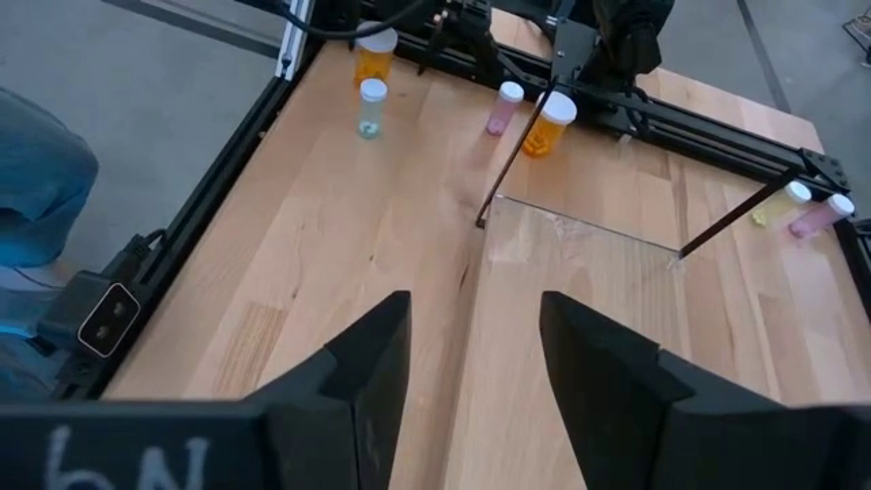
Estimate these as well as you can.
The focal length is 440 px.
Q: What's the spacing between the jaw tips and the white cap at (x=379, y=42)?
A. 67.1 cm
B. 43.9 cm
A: B.
